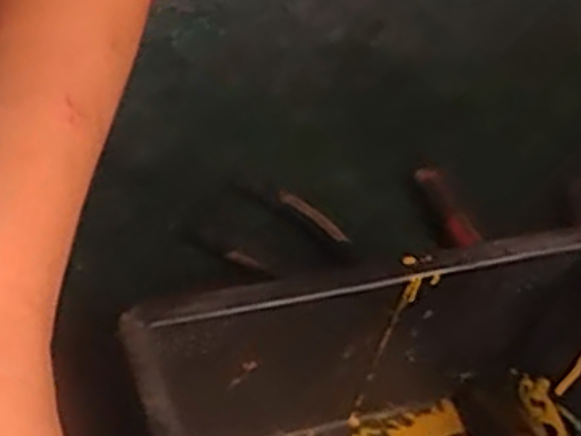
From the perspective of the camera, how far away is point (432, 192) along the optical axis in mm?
638

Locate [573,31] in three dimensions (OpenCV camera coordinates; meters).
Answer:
(0.227, -0.155, 0.794)

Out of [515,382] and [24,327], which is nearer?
[24,327]

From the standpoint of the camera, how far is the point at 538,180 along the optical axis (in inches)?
26.58

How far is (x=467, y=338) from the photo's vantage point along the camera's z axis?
49.2 cm

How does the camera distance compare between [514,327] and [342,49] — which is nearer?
[514,327]

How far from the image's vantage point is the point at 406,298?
444 millimetres

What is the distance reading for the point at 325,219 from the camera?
0.606 meters

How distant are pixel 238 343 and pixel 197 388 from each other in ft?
0.107

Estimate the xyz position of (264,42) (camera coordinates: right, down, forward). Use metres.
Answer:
(-0.023, -0.146, 0.757)

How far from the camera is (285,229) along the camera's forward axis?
0.600 metres

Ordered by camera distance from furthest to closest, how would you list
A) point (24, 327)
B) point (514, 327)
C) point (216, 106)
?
point (216, 106) → point (514, 327) → point (24, 327)

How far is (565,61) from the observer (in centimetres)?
78.4

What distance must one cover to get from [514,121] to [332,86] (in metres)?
0.140

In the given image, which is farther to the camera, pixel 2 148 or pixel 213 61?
pixel 213 61

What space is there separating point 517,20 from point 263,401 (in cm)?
47.4

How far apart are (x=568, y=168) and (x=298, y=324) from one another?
33.2cm

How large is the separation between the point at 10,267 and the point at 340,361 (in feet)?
1.002

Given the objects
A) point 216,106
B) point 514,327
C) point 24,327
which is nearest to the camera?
point 24,327

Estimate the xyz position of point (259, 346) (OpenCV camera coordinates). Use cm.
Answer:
(-1.6, 5.9, 42.9)

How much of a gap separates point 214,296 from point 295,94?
1.140 feet

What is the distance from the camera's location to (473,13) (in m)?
0.808

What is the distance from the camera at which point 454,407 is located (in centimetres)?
52.3
